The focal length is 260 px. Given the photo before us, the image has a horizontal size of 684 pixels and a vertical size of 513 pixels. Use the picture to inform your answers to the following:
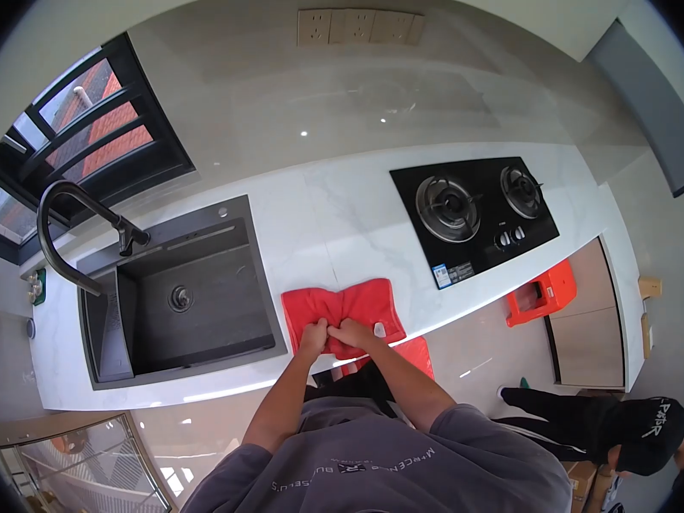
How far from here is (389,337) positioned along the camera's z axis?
0.641 metres

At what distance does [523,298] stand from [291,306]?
1.750 metres

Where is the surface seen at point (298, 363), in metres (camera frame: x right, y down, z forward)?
(-0.091, 0.223, 0.508)

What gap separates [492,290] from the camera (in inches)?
29.54

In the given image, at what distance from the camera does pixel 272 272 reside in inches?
26.92

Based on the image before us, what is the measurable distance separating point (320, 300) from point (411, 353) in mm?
563

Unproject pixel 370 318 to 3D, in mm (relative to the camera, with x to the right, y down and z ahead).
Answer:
(75, 163, 670)

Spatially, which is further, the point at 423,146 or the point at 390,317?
the point at 423,146

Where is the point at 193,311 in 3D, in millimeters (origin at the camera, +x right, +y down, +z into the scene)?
(-554, 201, 850)

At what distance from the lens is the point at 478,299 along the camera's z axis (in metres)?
0.735

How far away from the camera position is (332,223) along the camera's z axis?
29.17 inches

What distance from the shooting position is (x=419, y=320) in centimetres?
69.5

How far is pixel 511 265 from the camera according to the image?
30.03 inches

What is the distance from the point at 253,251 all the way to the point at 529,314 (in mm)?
1849

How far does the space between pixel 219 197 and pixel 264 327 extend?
17.80 inches

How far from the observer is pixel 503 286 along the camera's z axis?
760 mm

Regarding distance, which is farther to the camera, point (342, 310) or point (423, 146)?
point (423, 146)

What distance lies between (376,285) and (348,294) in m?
0.087

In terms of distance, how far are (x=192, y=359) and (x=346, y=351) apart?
0.621 metres

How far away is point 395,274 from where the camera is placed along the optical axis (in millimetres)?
725
